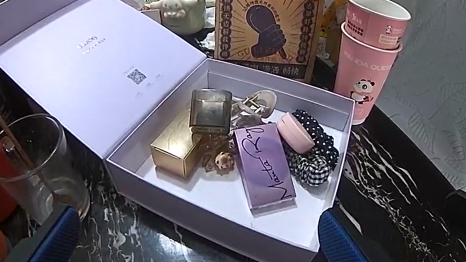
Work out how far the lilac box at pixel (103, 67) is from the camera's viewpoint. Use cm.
~35 centimetres
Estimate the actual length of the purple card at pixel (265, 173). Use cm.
~9 centimetres
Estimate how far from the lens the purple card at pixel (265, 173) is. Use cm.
~30 centimetres
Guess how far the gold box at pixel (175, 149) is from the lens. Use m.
~0.32 metres
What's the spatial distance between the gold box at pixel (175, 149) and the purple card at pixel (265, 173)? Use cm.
~10 centimetres
